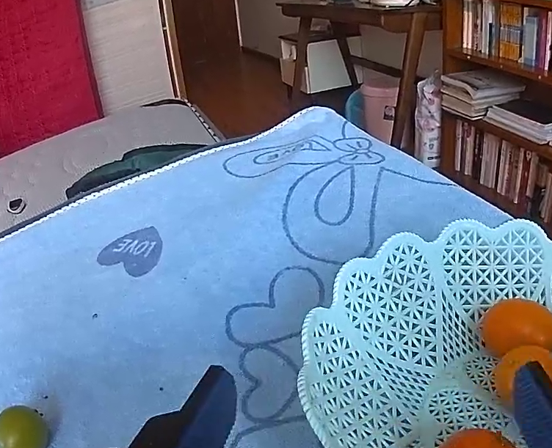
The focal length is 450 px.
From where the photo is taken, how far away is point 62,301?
0.35 meters

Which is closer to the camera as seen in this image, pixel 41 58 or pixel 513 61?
pixel 513 61

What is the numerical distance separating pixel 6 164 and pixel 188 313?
2045mm

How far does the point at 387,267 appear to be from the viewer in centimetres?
24.4

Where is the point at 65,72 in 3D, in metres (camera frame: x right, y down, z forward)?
(-1.429, -0.990, 2.645)

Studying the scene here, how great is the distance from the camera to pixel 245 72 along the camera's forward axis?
4191mm

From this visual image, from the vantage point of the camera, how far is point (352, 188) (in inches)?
16.22

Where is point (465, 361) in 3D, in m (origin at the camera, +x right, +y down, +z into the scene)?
(0.105, 0.078, 0.230)

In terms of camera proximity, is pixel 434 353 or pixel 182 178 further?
pixel 182 178

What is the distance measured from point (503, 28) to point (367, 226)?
4.814ft

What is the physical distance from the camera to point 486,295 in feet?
0.82

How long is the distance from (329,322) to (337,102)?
2879 millimetres

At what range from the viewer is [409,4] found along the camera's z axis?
158.7cm

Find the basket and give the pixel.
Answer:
[379,325]

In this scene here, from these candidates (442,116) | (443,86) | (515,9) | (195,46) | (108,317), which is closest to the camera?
(108,317)

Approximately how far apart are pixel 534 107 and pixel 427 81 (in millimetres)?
506

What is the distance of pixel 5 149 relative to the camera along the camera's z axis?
2.62 meters

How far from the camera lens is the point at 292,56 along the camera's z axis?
2.96m
